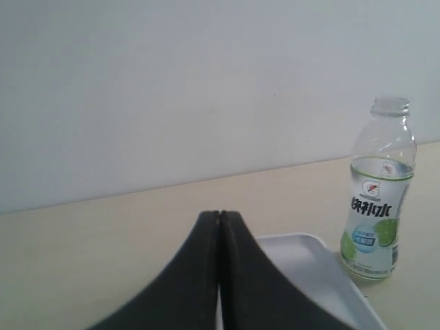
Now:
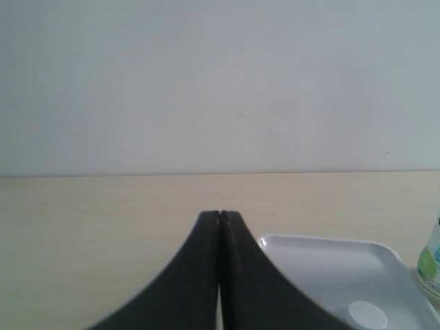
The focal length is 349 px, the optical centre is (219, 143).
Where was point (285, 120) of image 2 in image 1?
[212, 127]
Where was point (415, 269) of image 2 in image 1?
[339, 252]
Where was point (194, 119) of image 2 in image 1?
[120, 135]
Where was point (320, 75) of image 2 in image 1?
[239, 80]
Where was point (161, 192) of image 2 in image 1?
[92, 215]
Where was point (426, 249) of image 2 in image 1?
[345, 232]
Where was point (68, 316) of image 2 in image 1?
out of view
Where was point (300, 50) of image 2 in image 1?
[217, 58]
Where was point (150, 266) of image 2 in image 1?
[81, 296]
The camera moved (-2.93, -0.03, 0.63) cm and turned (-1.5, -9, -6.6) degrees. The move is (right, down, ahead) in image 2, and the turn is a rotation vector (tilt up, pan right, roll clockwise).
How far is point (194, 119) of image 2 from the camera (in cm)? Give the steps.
In image 1: (120, 135)
Lens distortion: small
Without the rotation = (120, 135) rotated by (1.5, 9, 6.6) degrees = (179, 118)
Parallax in x = 179 - 194 = -15 px
Pixels from centre = 179 - 219 = -40 px
Depth = (focal length × move right - pixels from centre × move ahead) / parallax = (349 × (-2.93) - (-40) × 0.63) / (-15) = (-1022.57 - (-25.2)) / (-15) = -997.37 / (-15) = 66.5 cm
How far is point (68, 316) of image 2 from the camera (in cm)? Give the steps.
In image 1: out of view, so can't triangulate
Depth ≈ 37.1 cm
